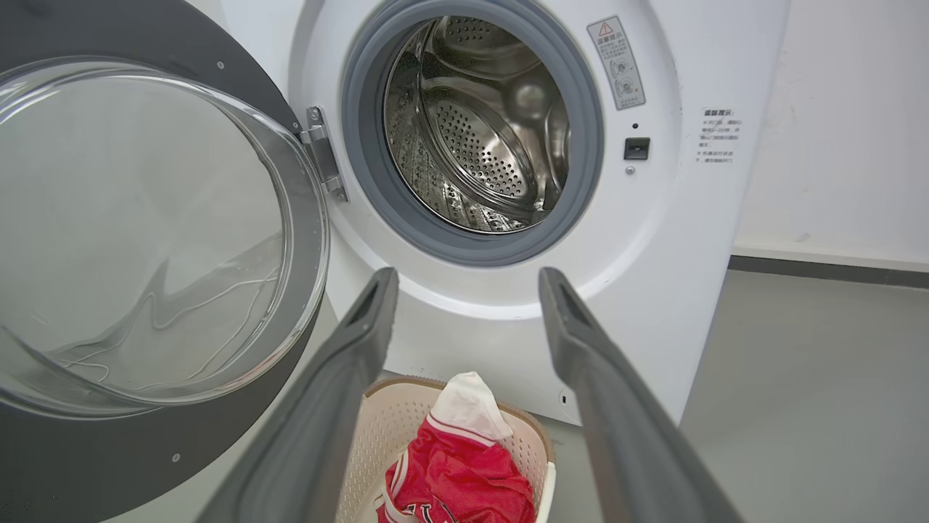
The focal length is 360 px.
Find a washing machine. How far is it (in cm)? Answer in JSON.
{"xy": [466, 142], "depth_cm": 82.9}
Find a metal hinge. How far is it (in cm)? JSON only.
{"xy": [314, 136], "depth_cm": 50.3}
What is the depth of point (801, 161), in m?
0.749
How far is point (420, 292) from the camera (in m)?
0.585
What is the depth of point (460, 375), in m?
0.564
